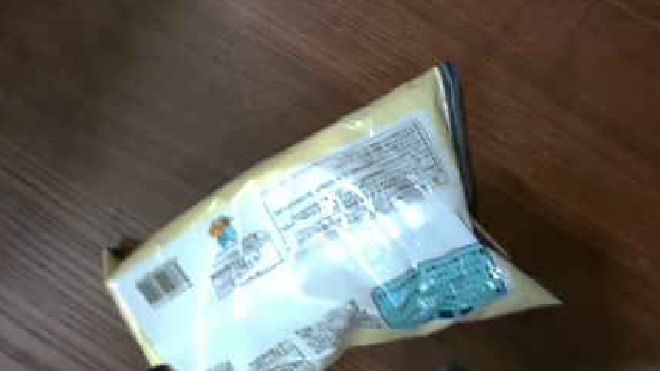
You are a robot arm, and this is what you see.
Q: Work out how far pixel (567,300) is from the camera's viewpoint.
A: 28.6 centimeters
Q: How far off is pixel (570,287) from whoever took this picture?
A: 28.5 centimeters
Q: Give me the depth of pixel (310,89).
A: 27.0 centimeters
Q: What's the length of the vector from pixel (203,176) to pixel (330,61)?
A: 9.3 centimeters
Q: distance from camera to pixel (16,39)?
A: 26.9 centimeters
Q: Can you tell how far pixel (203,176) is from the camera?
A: 27.9 centimeters
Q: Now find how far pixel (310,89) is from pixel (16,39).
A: 16.3 centimeters
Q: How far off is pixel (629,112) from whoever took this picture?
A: 26.9 centimeters
